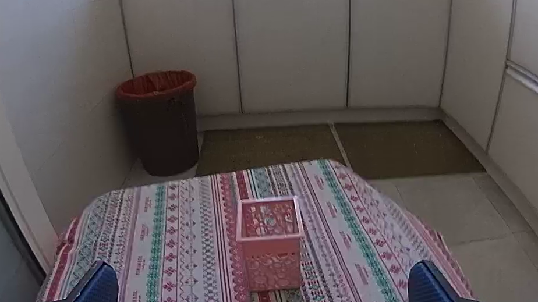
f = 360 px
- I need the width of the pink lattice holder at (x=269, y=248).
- 7.1 centimeters
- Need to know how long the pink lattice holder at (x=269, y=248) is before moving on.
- 12.1 centimeters
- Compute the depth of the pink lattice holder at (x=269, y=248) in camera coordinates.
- 41.2 centimeters
